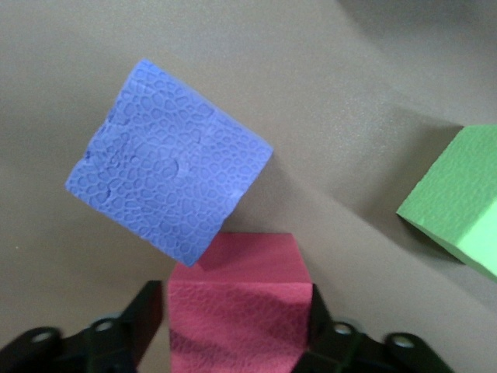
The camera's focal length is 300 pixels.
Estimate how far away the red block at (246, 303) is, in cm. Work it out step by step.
Real size: about 5.9 cm
Opposite edges: (167, 303), (311, 303)
Apparent size = 311 - 167 = 144 px
Depth = focal length * real size / apparent size = 300 * 5.9 / 144 = 12.3 cm
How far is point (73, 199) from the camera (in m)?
0.174
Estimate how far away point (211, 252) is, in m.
0.151
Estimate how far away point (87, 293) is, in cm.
18.4
